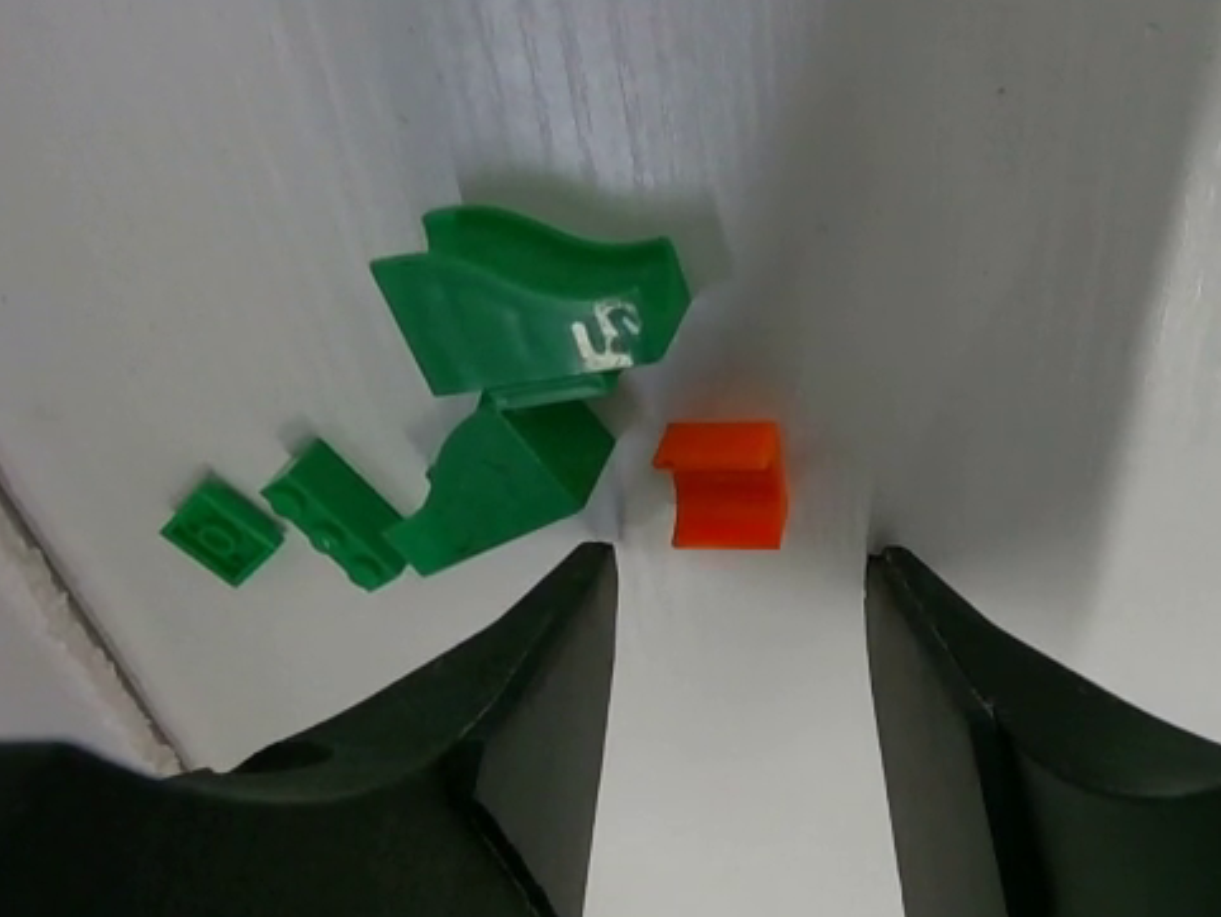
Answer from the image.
Q1. Would you mind estimating how wide the small green brick at 219,528 is in mm?
A1. about 16 millimetres

